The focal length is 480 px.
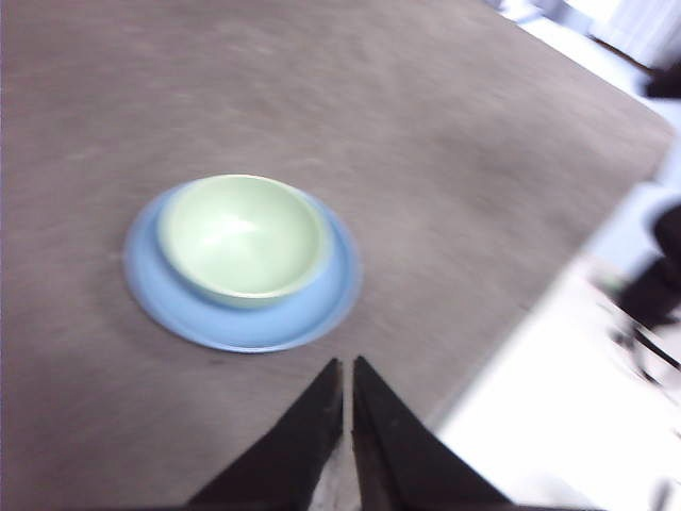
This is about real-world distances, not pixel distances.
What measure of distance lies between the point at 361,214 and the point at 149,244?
22.2 centimetres

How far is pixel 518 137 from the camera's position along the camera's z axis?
2.363ft

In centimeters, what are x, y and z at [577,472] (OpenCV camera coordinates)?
(19.4, 18.3, 41.1)

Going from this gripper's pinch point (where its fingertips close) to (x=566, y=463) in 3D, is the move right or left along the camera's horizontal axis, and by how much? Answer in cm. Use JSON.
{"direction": "right", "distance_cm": 18.5}

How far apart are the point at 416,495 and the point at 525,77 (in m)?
0.903

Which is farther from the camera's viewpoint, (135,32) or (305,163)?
(135,32)

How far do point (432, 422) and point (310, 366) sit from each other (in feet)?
0.369

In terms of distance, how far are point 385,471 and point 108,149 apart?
529 millimetres

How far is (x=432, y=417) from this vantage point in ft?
1.338

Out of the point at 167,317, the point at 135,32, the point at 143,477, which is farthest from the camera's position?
the point at 135,32

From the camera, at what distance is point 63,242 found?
432 mm

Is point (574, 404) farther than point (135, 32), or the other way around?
point (135, 32)

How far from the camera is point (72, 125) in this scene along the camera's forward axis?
523 millimetres

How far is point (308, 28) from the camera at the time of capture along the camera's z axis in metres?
0.777

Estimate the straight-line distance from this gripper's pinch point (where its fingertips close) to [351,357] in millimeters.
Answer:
310

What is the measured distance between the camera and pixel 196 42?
677 millimetres

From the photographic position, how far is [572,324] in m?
0.512

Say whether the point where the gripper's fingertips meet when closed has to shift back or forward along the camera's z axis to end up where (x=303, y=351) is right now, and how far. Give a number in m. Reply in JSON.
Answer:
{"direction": "forward", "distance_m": 0.296}

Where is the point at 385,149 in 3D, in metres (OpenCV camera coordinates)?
(0.048, -0.138, 0.626)

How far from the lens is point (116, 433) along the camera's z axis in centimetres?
34.5

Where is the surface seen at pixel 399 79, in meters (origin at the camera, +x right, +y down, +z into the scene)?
(0.078, -0.272, 0.745)

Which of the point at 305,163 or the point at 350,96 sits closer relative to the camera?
the point at 305,163

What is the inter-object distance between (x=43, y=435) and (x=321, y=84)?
537 millimetres

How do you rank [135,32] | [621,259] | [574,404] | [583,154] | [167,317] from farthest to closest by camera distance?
[583,154], [135,32], [621,259], [574,404], [167,317]

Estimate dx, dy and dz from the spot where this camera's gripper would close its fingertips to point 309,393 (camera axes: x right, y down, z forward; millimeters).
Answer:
(-9, -1, -22)

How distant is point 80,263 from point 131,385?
0.418 feet

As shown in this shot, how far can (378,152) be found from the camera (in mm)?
617
